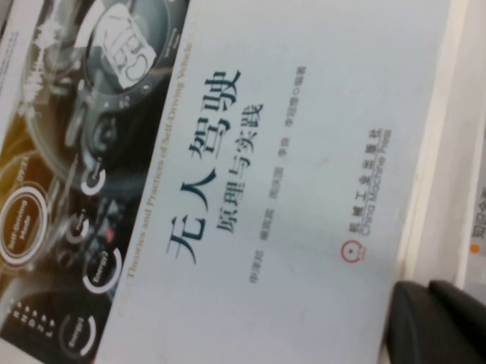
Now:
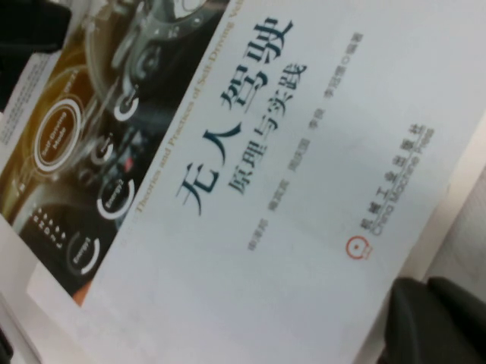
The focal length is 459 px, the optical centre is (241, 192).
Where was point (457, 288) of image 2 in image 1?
on the gripper
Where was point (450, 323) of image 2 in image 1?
on the gripper
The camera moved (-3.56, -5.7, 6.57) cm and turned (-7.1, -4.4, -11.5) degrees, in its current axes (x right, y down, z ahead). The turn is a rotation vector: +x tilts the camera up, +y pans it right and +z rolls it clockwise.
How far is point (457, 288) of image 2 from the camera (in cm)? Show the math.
In image 1: it moves with the camera, so can't triangulate
Depth ~ 10.9 cm
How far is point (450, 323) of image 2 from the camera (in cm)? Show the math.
In image 1: it moves with the camera, so can't triangulate
Depth ~ 9.2 cm
